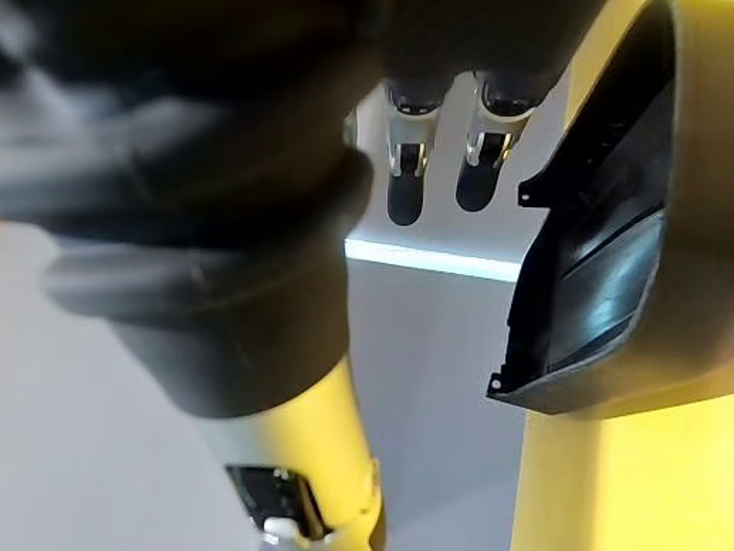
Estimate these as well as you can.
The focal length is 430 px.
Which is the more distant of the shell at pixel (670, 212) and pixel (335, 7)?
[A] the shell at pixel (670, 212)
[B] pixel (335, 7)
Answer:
[A]
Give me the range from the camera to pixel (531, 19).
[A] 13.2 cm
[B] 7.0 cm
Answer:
[B]
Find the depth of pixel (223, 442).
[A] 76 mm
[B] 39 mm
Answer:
[A]
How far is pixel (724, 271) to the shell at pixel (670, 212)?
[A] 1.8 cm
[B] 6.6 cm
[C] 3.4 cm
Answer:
[A]
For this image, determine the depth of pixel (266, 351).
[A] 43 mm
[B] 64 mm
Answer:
[B]
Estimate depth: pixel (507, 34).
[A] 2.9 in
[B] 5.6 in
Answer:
[A]
